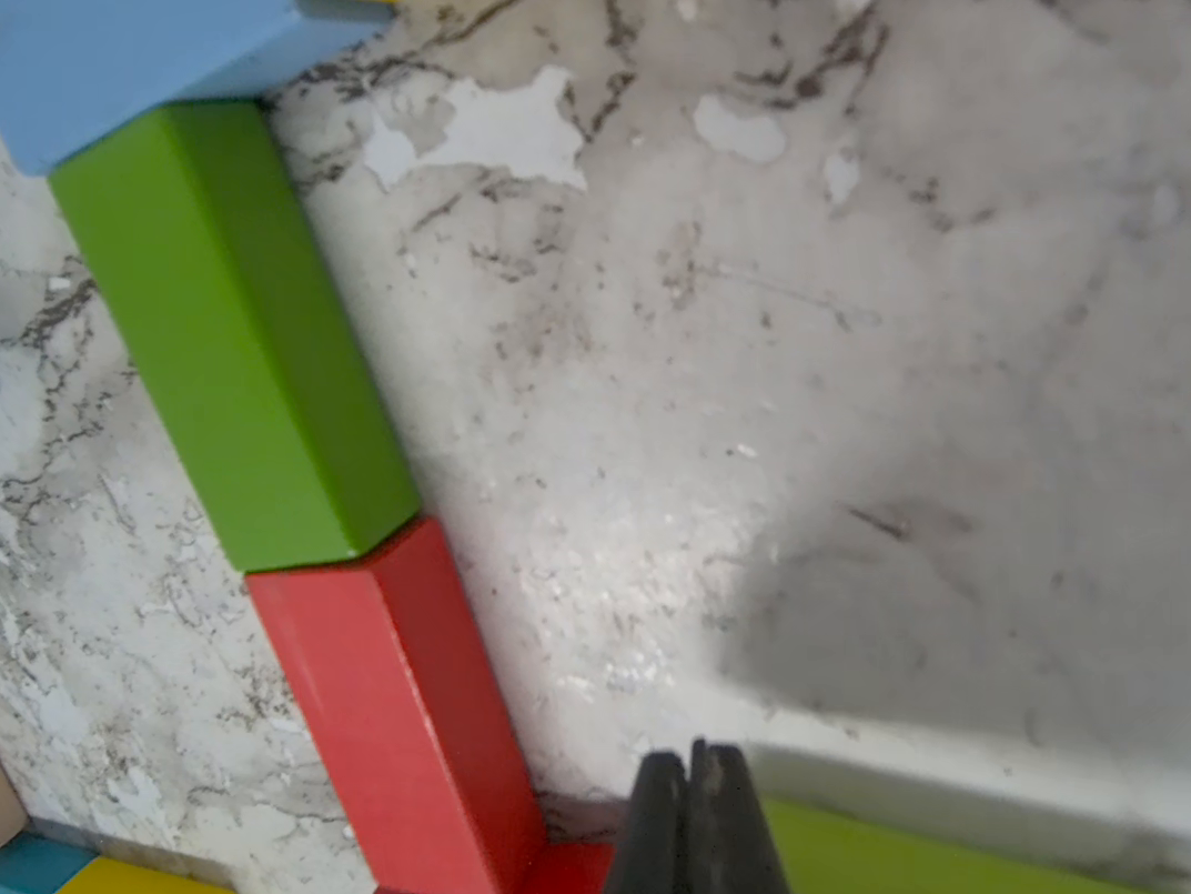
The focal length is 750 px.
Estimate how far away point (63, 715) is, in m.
0.193
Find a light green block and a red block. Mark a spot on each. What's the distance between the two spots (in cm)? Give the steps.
Light green block: pixel (181, 208), depth ≈ 9.6 cm
Red block: pixel (373, 634), depth ≈ 11.0 cm
Difference across the image ≈ 5.9 cm
Depth difference = 11.0 − 9.6 = 1.4 cm
Distance = √(difference across the image² + depth difference²) = √(5.9² + 1.4²) = 6.1 cm
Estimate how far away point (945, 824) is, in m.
0.101
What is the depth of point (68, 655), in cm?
18.1
